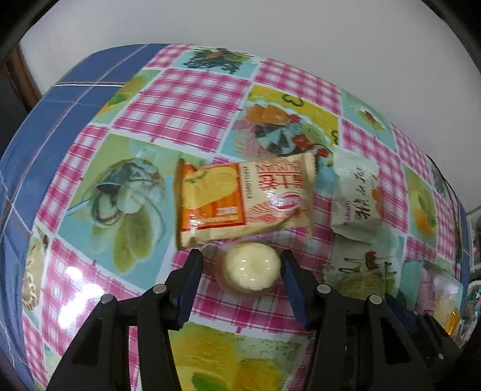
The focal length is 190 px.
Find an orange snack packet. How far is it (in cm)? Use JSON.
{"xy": [234, 200], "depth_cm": 11.4}
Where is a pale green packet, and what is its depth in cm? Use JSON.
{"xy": [354, 215], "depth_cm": 13.2}
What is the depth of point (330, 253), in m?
0.141
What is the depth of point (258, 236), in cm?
13.7
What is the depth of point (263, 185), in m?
0.115
